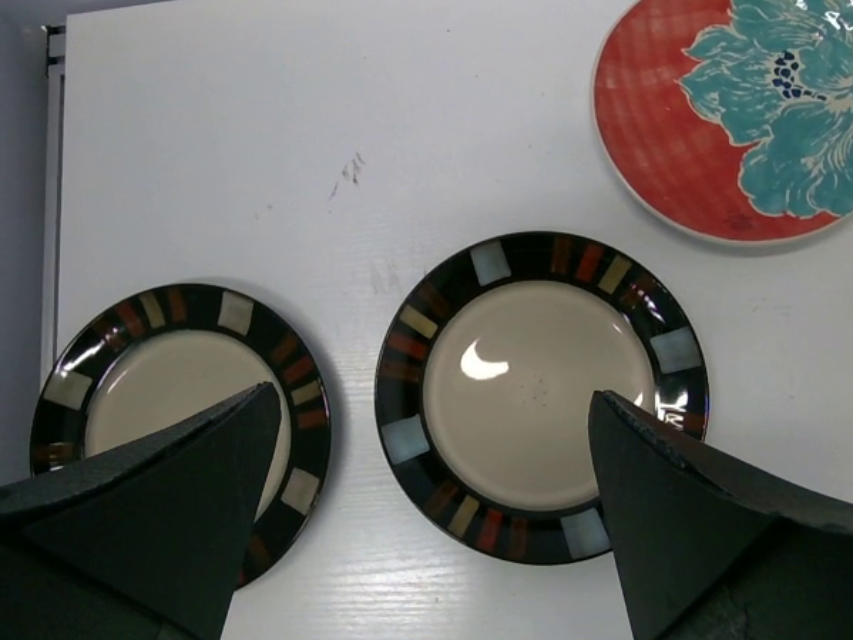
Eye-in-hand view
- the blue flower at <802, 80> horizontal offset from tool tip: Right by 0.26 m
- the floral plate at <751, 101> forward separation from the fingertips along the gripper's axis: 0.31 m
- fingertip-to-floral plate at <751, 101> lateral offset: Right by 0.22 m
